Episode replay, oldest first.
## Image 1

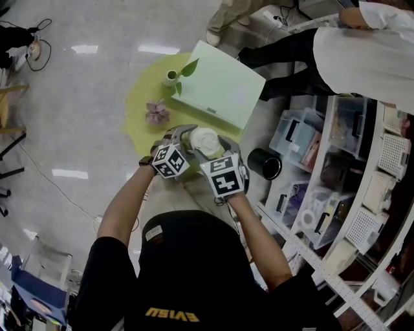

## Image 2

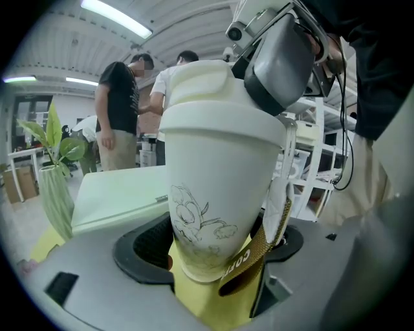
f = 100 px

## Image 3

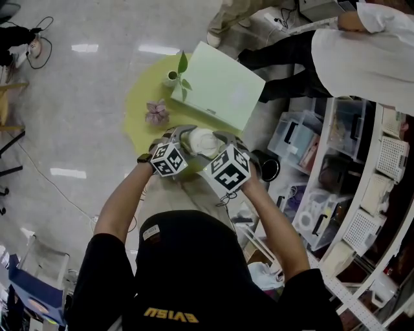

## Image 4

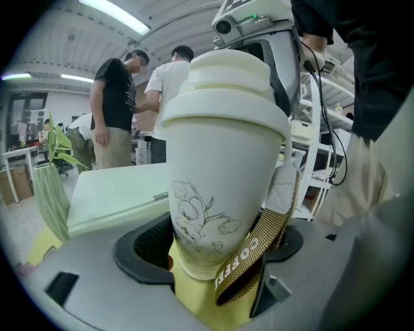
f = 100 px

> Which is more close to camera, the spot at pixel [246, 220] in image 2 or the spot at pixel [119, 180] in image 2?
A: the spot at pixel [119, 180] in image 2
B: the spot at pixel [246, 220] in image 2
B
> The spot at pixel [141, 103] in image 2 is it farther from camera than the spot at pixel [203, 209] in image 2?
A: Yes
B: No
A
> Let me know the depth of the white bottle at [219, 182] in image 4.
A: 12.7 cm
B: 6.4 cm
B
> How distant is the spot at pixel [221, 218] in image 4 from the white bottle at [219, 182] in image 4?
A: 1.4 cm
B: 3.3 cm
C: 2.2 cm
B
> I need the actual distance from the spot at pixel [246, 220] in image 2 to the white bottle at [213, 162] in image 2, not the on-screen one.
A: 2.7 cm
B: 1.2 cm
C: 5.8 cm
C
